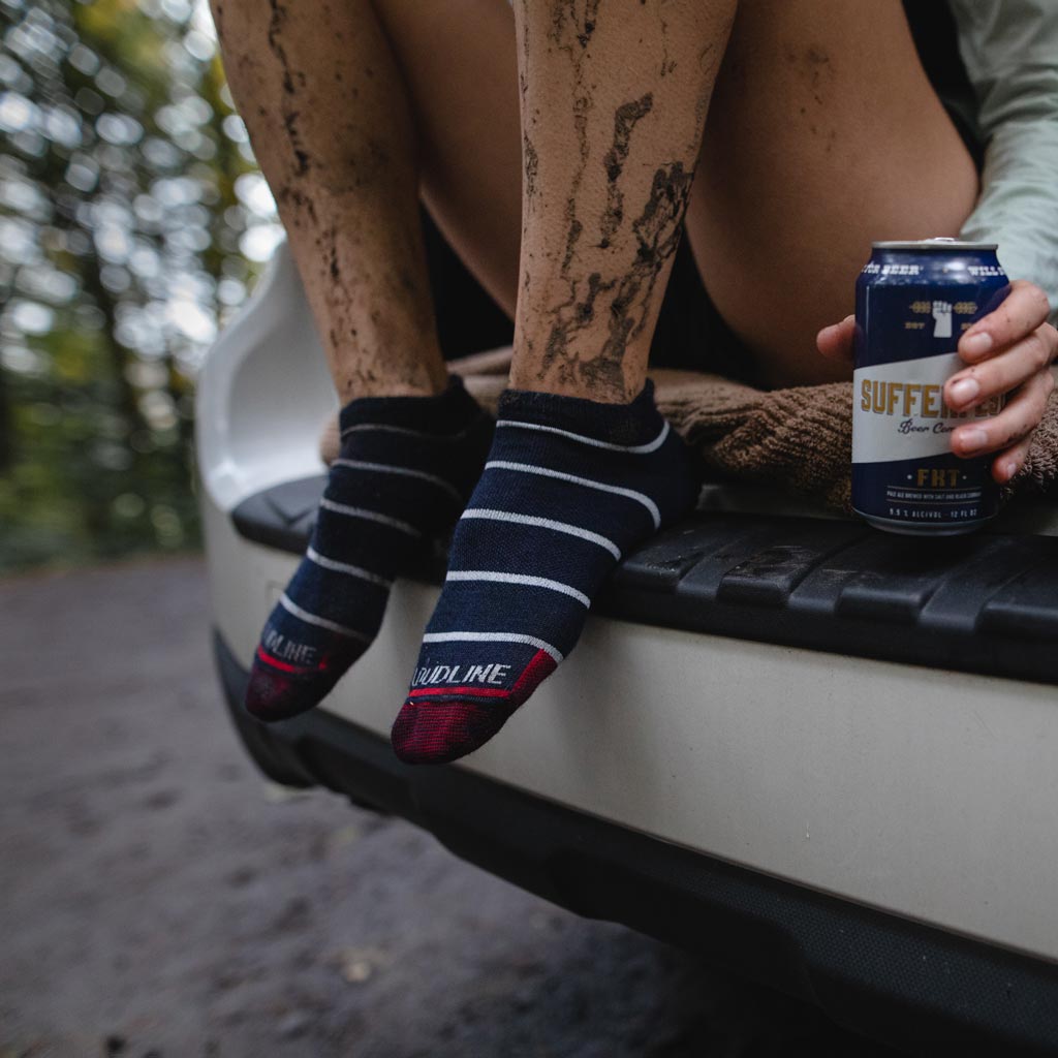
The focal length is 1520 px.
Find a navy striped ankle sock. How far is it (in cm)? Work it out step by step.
Position in the image: (535, 558)
Endpoints: (411, 760), (647, 386)
Size in pixels = sqrt((647 - 411)^2 + (760 - 386)^2) = 442 px
Physical size ≈ 19.4 cm
Depth = focal length * physical size / size in pixels = 1520 * 19.4 / 442 = 66.7 cm
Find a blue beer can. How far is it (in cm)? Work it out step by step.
Position in the image: (914, 385)
Endpoints: (912, 533), (927, 239)
Size in pixels = sqrt((927 - 912)^2 + (533 - 239)^2) = 294 px
Physical size ≈ 11.8 cm
Depth = focal length * physical size / size in pixels = 1520 * 11.8 / 294 = 61.0 cm
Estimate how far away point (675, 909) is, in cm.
66.2
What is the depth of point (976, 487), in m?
0.610
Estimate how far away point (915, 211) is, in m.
0.725
